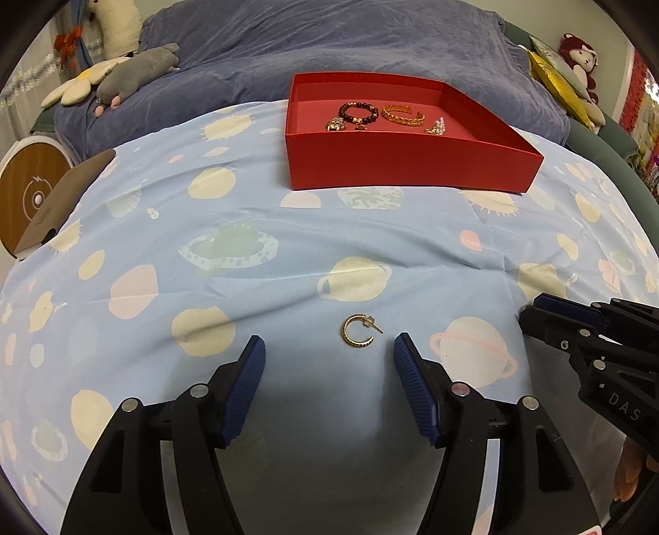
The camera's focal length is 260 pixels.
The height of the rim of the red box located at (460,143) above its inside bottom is 4.8 centimetres.
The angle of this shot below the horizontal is 55 deg.
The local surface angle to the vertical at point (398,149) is 1 deg.
